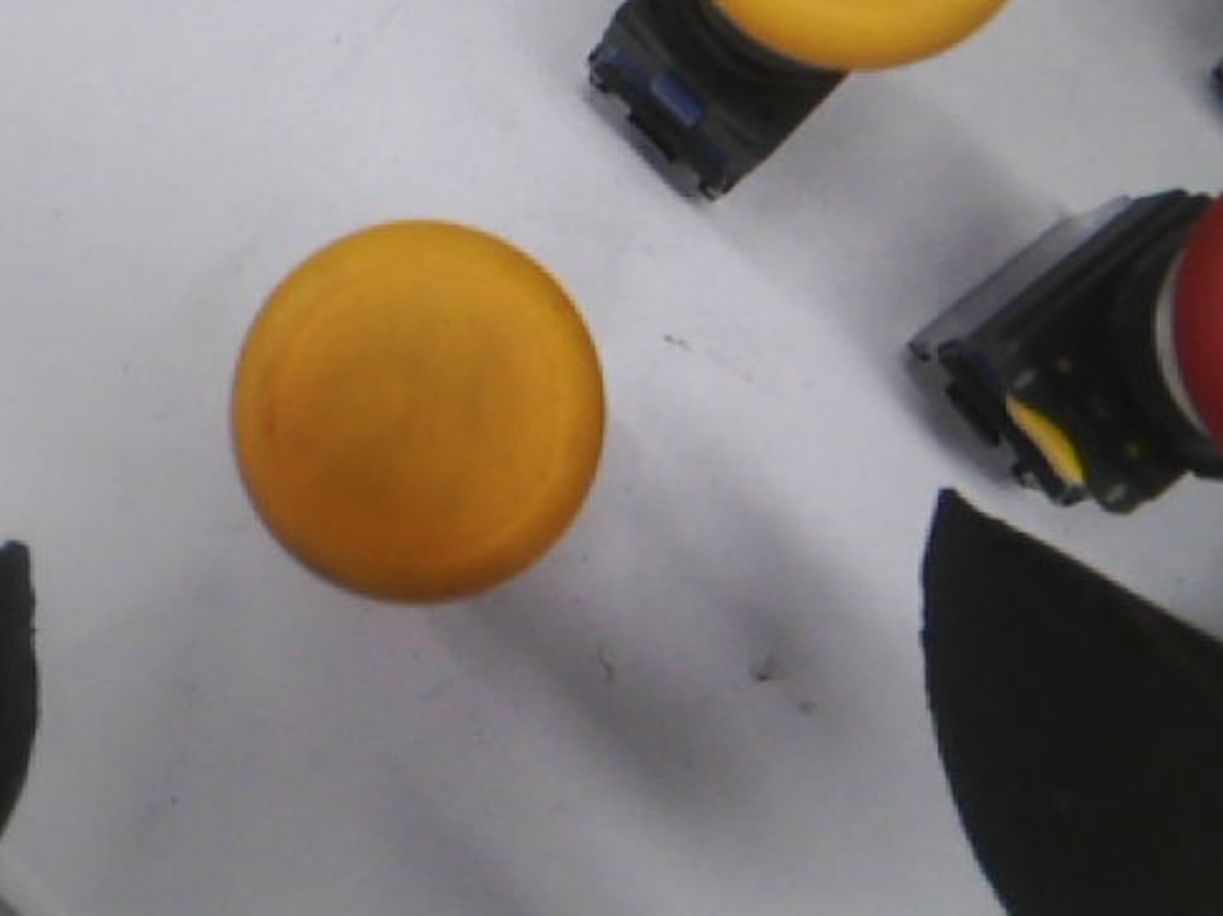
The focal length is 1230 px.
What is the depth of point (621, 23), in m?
0.168
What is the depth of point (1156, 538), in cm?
19.7
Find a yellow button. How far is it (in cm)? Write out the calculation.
Position in the image: (419, 379)
Opposite edges: (419, 223), (419, 601)
Span in the image = 601 - 223 = 378 px
Physical span ≈ 3.8 cm
Distance = focal length * physical span / span in the image = 1230 * 3.8 / 378 = 12.4 cm
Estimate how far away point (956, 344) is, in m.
0.178
